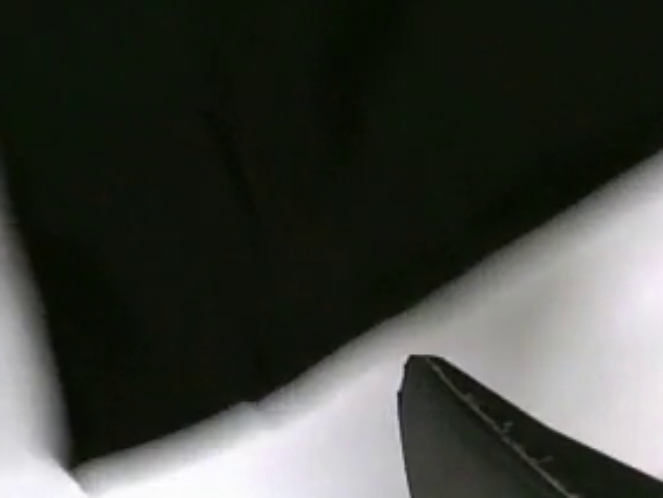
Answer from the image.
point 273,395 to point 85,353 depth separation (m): 0.07
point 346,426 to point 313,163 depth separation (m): 0.08
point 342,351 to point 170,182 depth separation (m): 0.09
